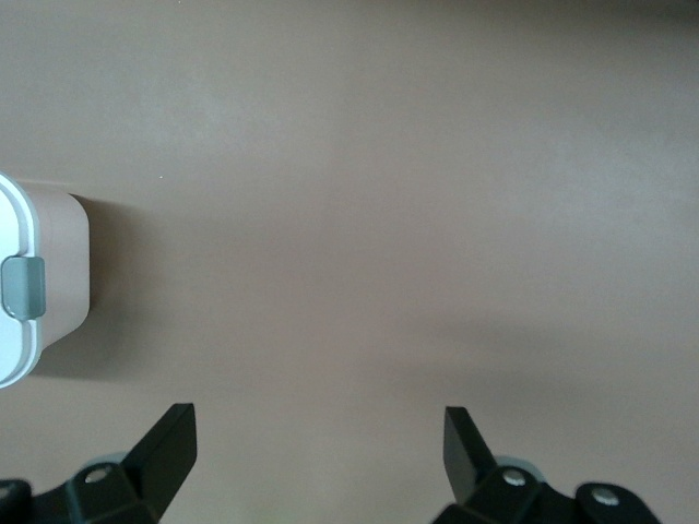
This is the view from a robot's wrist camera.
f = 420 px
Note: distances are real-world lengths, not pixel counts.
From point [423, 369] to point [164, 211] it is 416 mm.
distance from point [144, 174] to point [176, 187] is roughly 45 mm
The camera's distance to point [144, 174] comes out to 555 mm.
